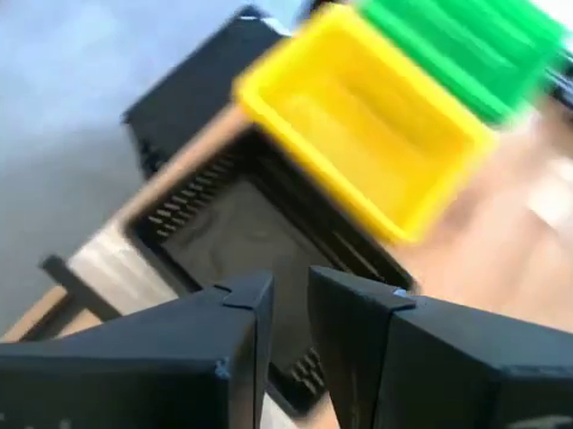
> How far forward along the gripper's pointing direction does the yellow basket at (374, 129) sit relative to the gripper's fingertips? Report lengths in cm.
24.9 centimeters.
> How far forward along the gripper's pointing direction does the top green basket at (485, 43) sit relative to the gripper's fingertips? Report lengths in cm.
30.0 centimeters.
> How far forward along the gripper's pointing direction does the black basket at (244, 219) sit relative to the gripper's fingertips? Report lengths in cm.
18.7 centimeters.
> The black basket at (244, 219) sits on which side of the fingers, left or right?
Left.
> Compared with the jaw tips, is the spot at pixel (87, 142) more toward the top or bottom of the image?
Top.
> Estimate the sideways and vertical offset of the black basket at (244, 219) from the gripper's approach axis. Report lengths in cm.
Left by 2.0 centimeters, then down by 5.0 centimeters.
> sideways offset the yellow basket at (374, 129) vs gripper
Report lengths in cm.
Right by 9.3 centimeters.
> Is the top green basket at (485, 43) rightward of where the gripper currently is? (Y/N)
Y.
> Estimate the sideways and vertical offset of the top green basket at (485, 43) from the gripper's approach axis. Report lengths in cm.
Right by 20.6 centimeters, then up by 8.7 centimeters.
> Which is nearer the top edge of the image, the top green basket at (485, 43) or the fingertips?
The top green basket at (485, 43).
